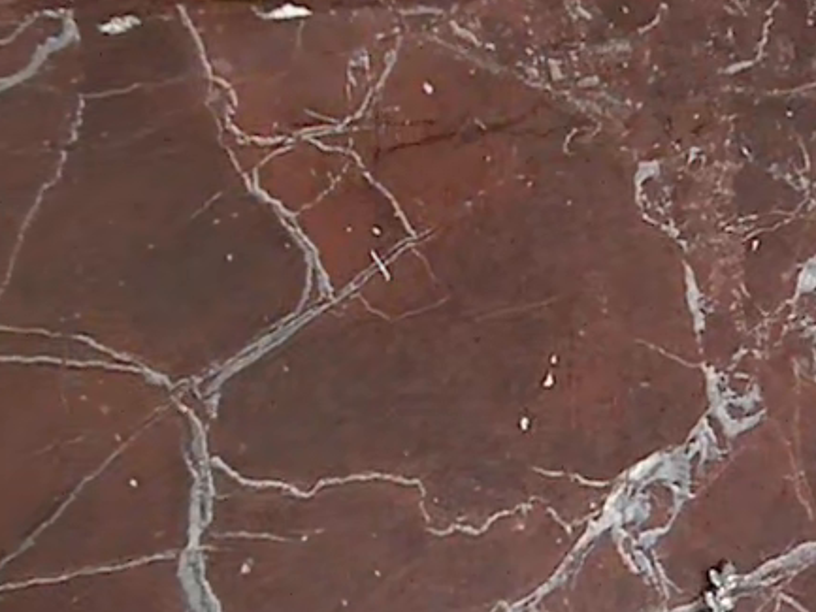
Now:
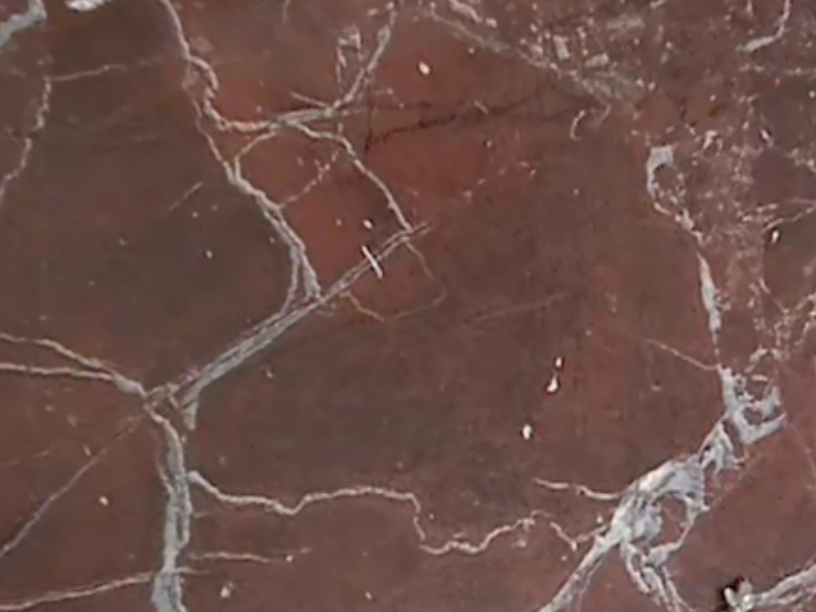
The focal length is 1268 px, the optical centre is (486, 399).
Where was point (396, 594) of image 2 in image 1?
[403, 572]
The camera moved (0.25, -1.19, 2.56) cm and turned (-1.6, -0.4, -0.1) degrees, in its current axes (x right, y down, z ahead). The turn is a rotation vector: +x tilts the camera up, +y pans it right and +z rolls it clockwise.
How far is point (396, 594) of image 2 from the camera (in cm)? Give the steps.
In image 1: (403, 572)
Lens distortion: small, but non-square pixels can throw off triangulation
Depth by eye: about 32.8 cm
